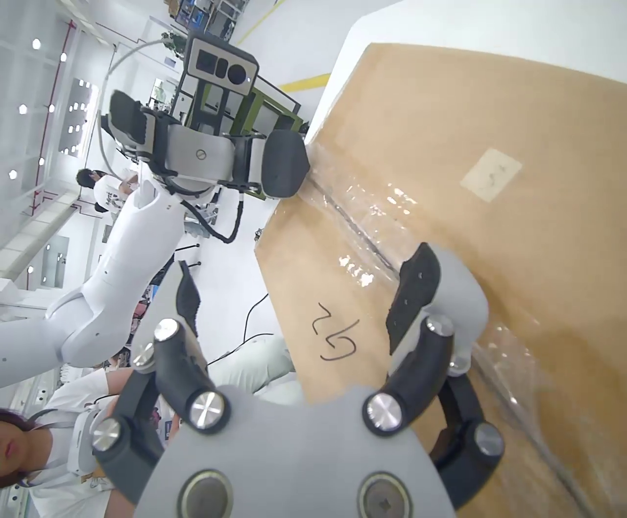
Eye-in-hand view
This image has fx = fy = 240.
Seen from the camera, the spot at 524,109 lies at a depth of 4 inches.
The distance from the camera to the spot at 82,54 is 186 inches.
When the spot at 318,66 and the spot at 178,336 are compared by camera distance, the farther is the spot at 318,66.
Straight-line distance, the spot at 538,173 to the spot at 387,65: 5 inches.
The spot at 387,65 is at a depth of 7 inches.
The camera sees the spot at 413,181 at a depth of 5 inches.
The depth at the spot at 538,173 is 3 inches.
